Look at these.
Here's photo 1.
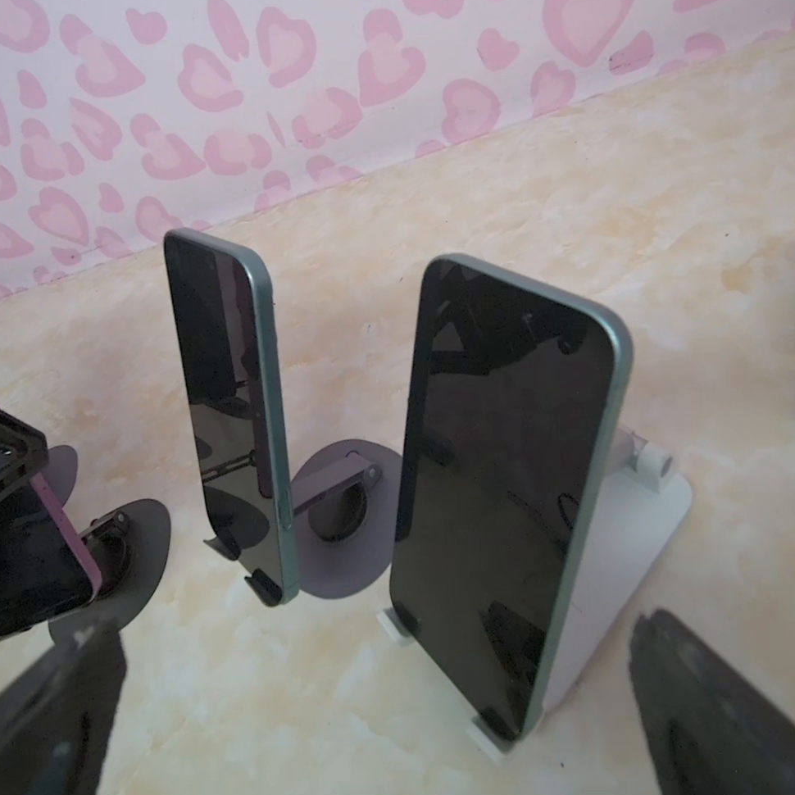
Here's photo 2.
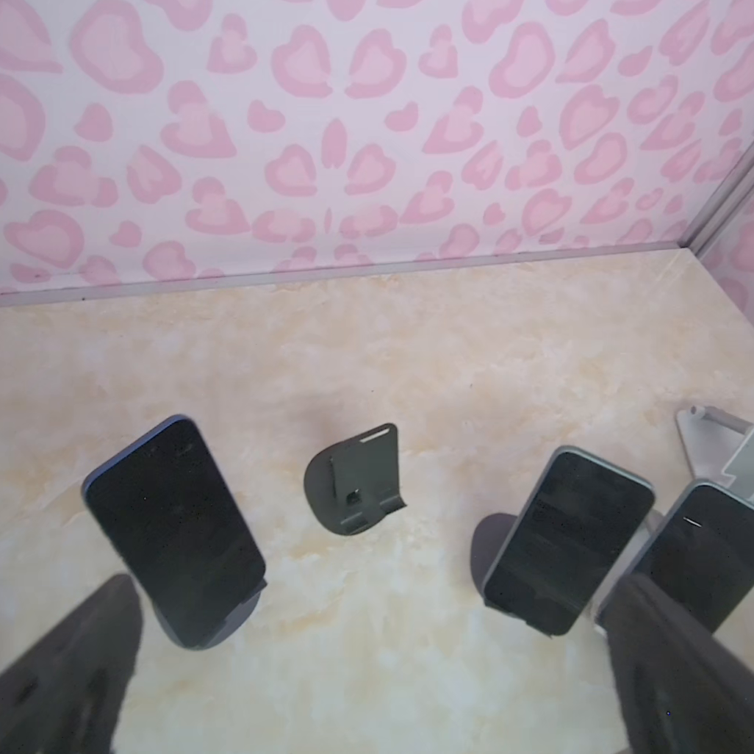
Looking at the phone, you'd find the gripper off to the left in this shot.
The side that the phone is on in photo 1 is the left.
